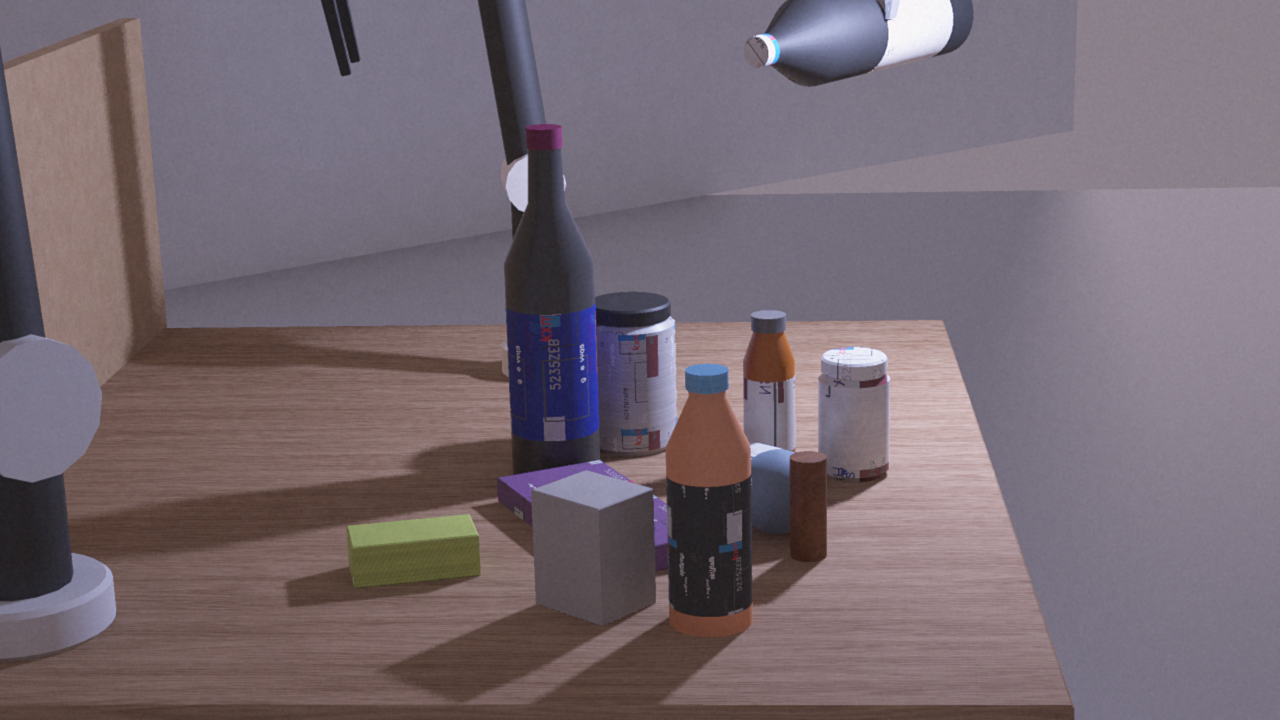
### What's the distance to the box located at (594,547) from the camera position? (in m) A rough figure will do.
1.5 m.

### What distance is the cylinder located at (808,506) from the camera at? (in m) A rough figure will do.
1.6 m.

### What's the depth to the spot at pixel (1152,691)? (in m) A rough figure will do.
2.8 m.

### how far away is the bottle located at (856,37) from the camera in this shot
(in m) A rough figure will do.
2.0 m.

